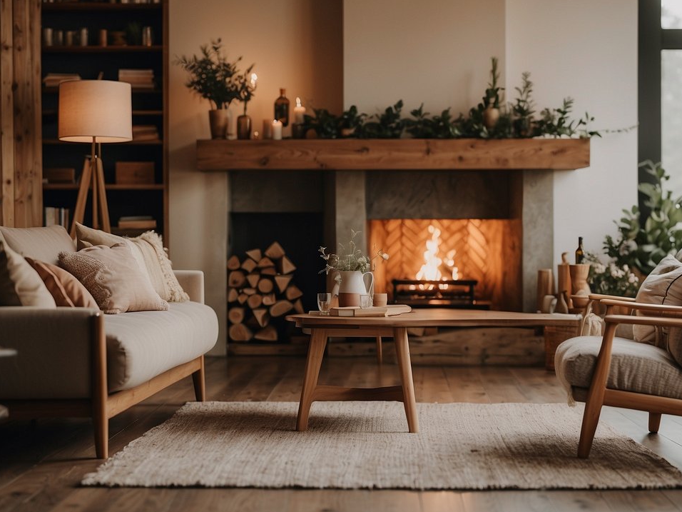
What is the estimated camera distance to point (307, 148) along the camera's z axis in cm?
544

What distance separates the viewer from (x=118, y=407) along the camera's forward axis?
2.97 meters

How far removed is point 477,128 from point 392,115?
1.98 feet

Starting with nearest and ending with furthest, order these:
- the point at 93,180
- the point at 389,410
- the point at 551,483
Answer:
the point at 551,483
the point at 389,410
the point at 93,180

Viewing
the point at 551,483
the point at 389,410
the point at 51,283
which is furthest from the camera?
the point at 389,410

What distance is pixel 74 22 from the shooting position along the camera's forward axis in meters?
6.03

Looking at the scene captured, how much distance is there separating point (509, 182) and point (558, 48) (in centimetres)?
106

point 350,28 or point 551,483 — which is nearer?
point 551,483

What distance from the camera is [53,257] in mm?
3620

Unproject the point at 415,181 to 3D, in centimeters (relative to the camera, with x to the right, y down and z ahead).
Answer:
(56, -56, 578)

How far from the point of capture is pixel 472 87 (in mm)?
5602

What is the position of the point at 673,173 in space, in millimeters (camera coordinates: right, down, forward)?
(2583, -637, 5980)

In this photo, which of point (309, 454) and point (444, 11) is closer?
point (309, 454)

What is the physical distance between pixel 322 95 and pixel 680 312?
359cm

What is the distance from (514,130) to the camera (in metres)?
5.49

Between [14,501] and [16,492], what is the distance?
10 centimetres

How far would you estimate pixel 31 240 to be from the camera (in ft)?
11.6

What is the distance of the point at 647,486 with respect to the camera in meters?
2.53

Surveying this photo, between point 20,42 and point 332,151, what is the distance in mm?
2430

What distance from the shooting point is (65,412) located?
2.83 m

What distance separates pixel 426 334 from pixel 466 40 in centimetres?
214

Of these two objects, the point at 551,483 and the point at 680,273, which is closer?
the point at 551,483

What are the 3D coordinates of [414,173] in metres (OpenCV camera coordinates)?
(0.55, -0.62, 5.78)
